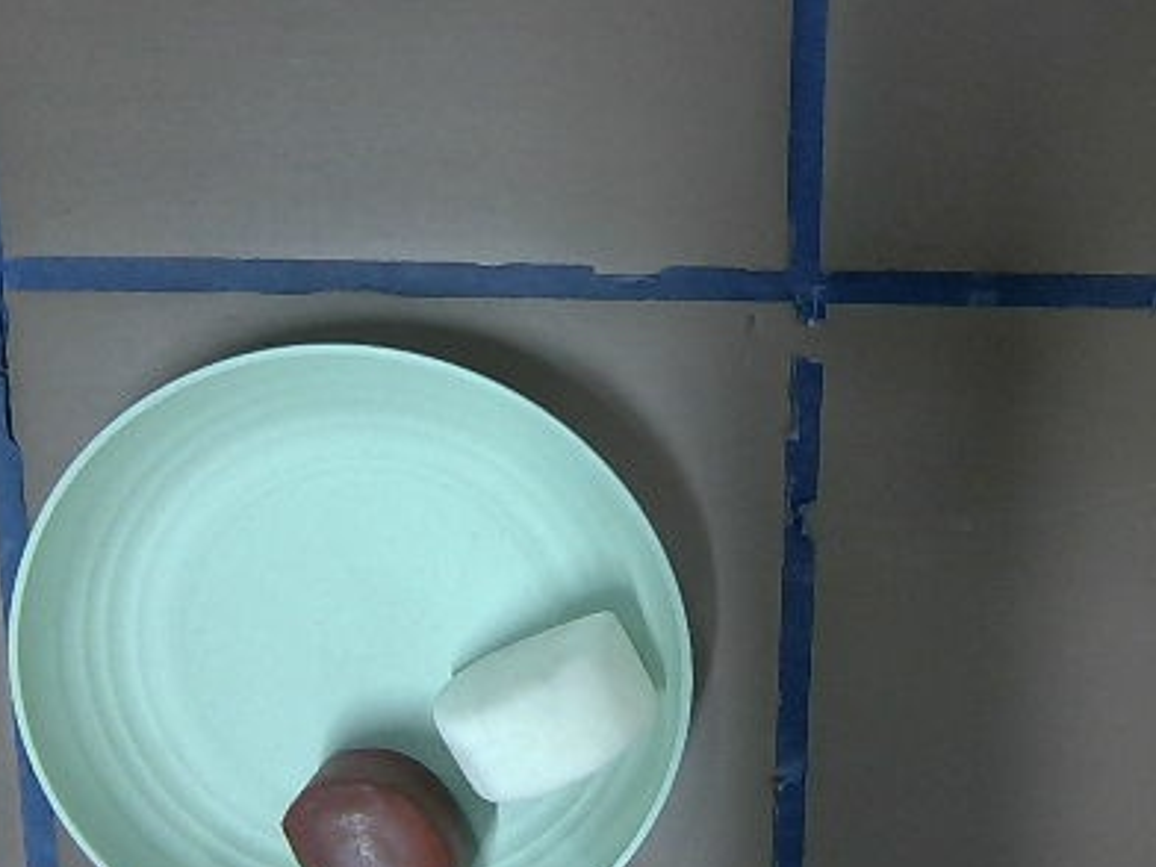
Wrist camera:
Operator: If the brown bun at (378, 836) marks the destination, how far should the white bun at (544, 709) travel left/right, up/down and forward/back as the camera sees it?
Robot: 4.9 cm left, 3.8 cm down and 0.8 cm forward
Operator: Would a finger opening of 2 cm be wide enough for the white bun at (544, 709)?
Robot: Nope
